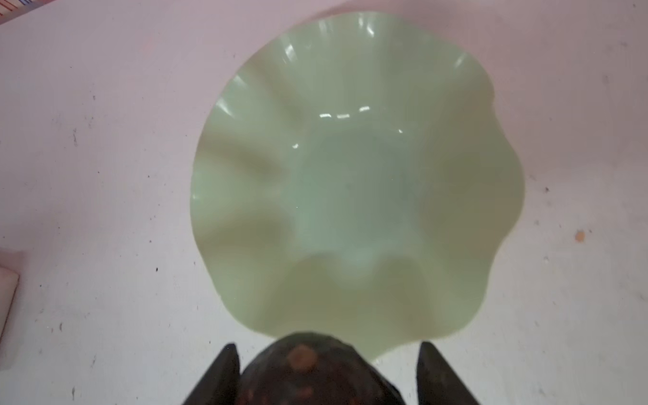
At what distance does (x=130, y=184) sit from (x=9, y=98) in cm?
26.6

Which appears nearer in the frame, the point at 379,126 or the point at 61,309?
the point at 379,126

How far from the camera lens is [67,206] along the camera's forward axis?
1.245 ft

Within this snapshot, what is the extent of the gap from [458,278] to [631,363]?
0.124 meters

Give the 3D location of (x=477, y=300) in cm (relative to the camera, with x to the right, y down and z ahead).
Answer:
(8.8, 5.2, 18.7)

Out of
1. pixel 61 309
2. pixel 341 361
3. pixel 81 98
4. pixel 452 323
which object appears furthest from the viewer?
pixel 81 98

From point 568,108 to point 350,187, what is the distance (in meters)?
0.175

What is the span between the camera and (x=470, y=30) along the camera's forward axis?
26.3 centimetres

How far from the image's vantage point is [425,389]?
90 mm

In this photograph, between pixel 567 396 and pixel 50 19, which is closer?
pixel 567 396

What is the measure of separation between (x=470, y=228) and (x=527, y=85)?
126 mm

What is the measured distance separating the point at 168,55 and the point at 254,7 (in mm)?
116

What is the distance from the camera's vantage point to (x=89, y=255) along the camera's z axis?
360 mm

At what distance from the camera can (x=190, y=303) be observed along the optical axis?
31.3 centimetres

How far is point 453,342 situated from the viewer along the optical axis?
0.243 m

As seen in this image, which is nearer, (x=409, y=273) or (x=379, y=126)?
(x=409, y=273)

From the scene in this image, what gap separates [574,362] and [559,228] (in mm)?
82

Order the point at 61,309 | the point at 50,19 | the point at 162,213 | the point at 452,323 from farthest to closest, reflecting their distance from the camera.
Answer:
1. the point at 50,19
2. the point at 61,309
3. the point at 162,213
4. the point at 452,323

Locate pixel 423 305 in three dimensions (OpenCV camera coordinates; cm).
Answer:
(6.3, 6.1, 21.1)

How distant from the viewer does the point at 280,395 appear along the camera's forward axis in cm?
7.7

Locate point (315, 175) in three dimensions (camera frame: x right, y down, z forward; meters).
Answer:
(-0.008, -0.023, 0.287)

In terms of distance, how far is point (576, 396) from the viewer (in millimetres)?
217

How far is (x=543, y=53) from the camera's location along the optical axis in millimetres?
244
